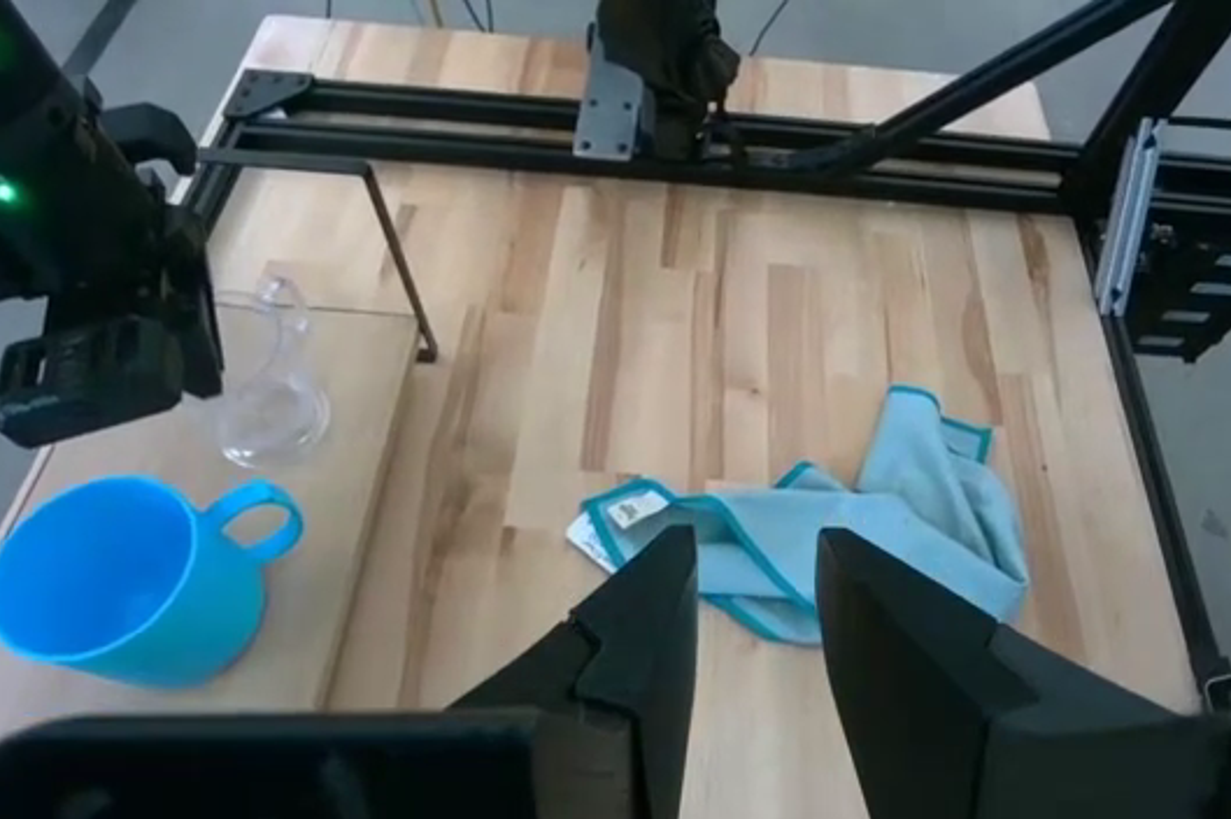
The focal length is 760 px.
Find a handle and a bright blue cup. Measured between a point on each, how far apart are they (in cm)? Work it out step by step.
Handle: at (257, 492), depth ~ 37.9 cm
Bright blue cup: at (122, 596), depth ~ 39.2 cm
Difference in the image plane ~ 9.8 cm
Depth difference = 39.2 - 37.9 = 1.3 cm
Total distance = sqrt(difference in the image plane**2 + depth difference**2) = sqrt(9.8**2 + 1.3**2) = 9.9 cm
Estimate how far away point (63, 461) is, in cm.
46.5
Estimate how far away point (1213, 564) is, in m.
1.369
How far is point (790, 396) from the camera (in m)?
0.600
